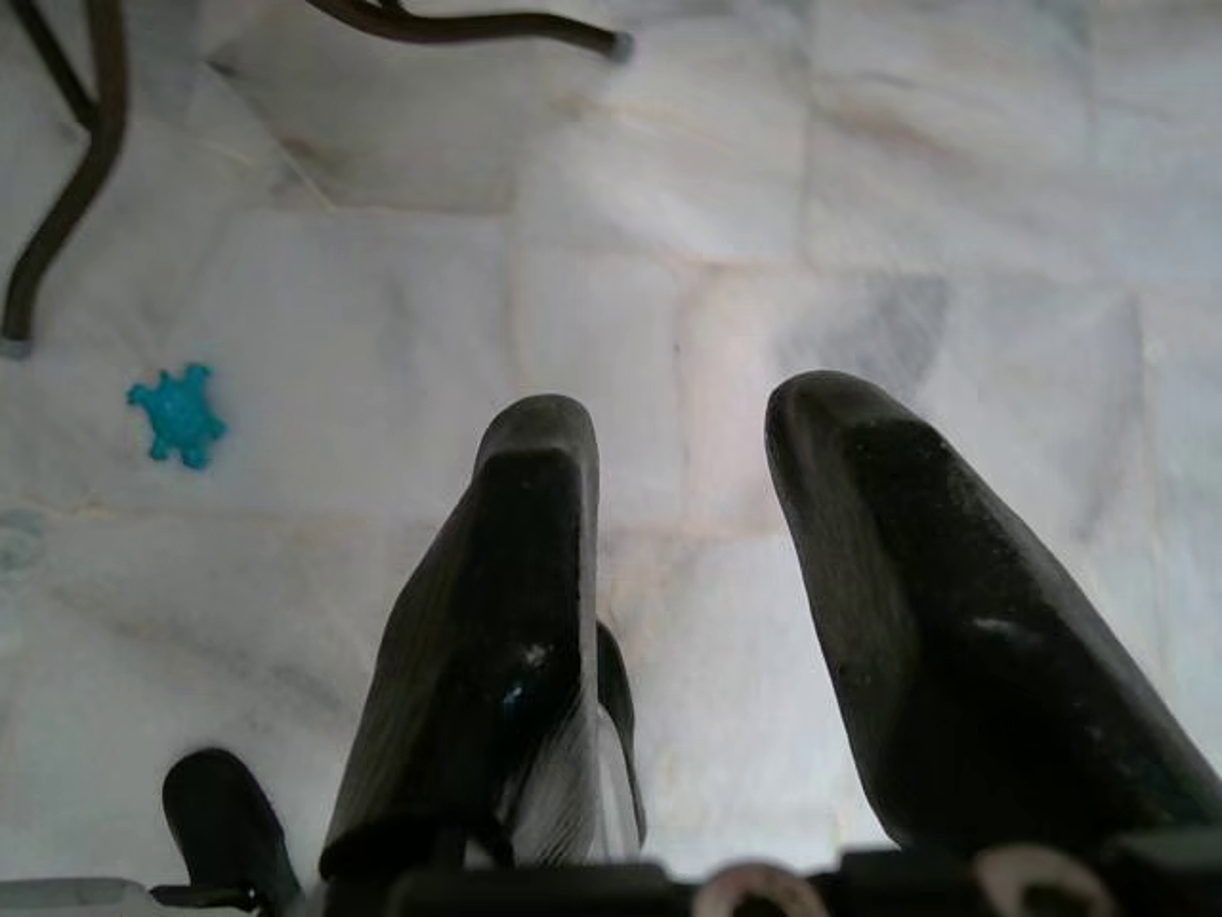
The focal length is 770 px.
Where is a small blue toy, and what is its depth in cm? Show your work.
Location: (184, 421)
Endpoints: (165, 370), (191, 466)
Size in pixels = √((191 − 165)² + (466 − 370)²) = 99 px
Actual size ≈ 9.0 cm
Distance = focal length × actual size ÷ size in pixels = 770 × 9.0 ÷ 99 = 70.0 cm
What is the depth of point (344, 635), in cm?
63.9
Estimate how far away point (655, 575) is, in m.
0.656
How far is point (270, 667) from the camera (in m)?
0.633
